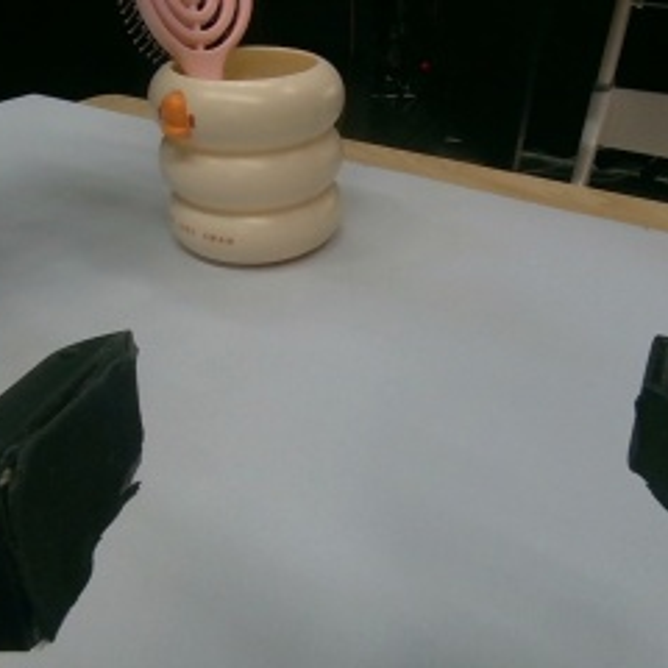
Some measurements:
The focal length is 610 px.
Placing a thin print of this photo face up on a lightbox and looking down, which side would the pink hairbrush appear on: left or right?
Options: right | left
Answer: left
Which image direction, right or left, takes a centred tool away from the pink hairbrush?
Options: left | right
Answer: right
